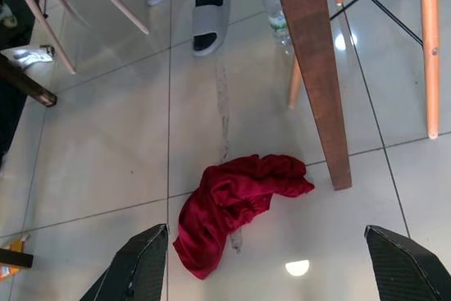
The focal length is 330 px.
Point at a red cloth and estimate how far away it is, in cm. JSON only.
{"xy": [235, 190], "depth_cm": 78.4}
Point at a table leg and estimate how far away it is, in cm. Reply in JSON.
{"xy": [308, 16], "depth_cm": 29.0}
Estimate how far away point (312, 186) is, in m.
0.800
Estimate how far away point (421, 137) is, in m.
0.753
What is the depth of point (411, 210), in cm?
70.3
